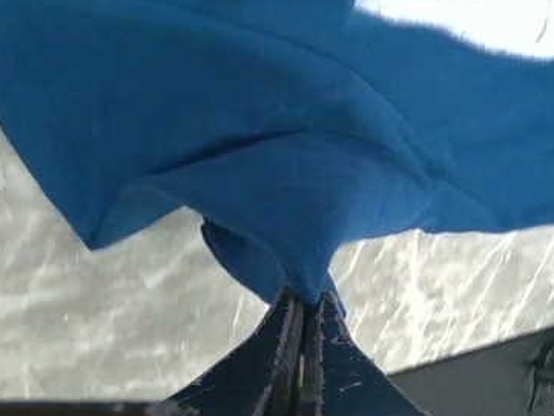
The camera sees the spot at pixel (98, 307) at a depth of 28 cm.
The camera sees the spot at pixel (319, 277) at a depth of 15 cm.
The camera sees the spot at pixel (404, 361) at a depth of 40 cm.
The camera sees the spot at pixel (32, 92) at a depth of 23 cm.
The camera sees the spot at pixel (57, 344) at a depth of 28 cm.
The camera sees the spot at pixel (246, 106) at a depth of 27 cm.
